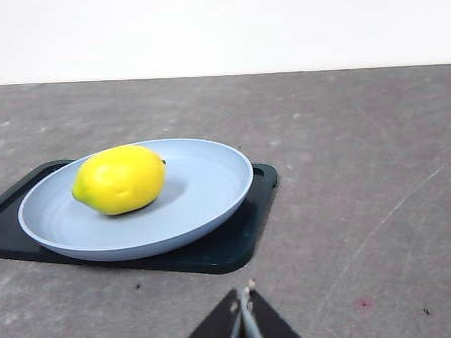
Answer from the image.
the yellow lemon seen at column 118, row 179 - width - 7 cm
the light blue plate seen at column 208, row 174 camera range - 44 cm
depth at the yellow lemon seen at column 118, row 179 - 36 cm
